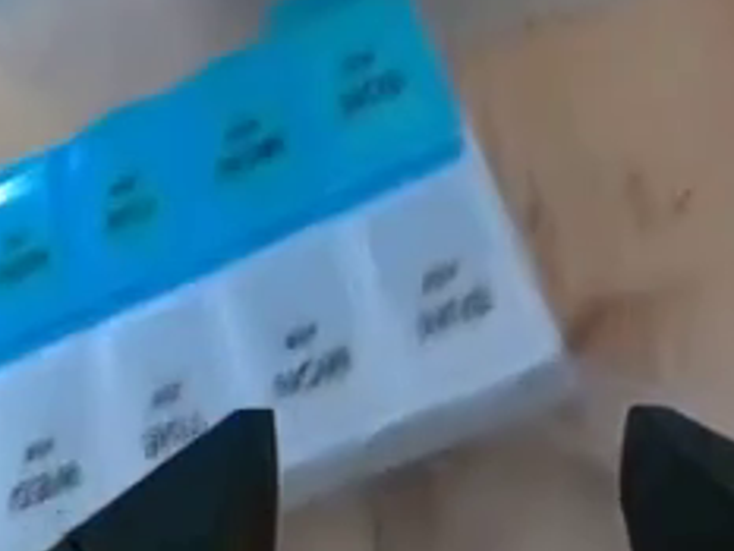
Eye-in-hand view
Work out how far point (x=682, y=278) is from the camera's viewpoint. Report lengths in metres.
0.210 metres.

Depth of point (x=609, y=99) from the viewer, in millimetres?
234 millimetres.

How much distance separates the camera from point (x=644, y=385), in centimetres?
20.3 centimetres.

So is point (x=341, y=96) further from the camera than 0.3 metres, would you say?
No.

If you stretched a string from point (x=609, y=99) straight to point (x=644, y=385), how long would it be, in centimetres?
6.9 centimetres.

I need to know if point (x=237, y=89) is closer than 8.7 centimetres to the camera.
No.

